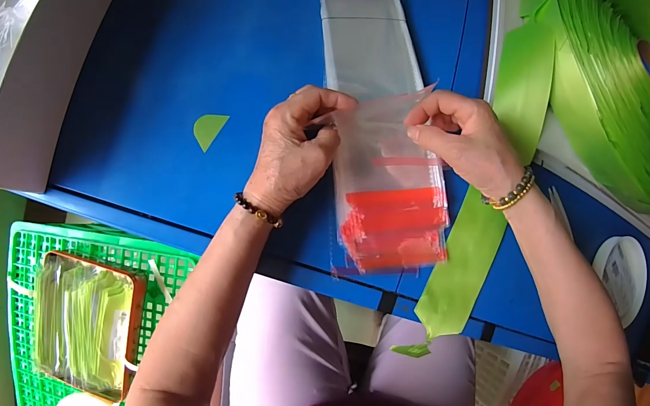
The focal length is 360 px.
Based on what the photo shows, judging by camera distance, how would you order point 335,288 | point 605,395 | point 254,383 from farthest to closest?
1. point 254,383
2. point 335,288
3. point 605,395

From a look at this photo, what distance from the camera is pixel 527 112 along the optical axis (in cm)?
32.4

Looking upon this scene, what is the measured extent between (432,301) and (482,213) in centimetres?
11.1

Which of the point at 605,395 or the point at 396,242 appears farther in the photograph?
the point at 396,242

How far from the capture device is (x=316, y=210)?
0.352 meters

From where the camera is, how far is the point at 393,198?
347mm

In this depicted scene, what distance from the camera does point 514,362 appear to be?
603 millimetres

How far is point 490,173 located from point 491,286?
0.519ft

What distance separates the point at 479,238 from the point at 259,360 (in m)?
0.311

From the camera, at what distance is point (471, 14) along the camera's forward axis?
384mm

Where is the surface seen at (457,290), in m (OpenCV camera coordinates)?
(0.145, 0.089, 0.358)

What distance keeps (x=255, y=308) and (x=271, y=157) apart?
0.784 ft

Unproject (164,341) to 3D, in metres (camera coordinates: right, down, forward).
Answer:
(-0.130, 0.109, 0.252)

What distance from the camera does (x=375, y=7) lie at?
0.363 m

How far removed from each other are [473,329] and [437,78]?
0.281m

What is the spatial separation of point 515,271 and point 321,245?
0.226m

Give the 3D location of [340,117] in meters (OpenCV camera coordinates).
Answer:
(0.016, -0.085, 0.349)

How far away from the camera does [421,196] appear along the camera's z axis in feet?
1.143

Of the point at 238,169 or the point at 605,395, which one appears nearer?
the point at 605,395

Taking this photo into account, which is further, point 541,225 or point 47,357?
point 47,357

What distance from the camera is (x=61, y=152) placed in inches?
12.76

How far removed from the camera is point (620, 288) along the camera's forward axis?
36.9 cm

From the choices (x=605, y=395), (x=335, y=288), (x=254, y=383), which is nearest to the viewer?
(x=605, y=395)
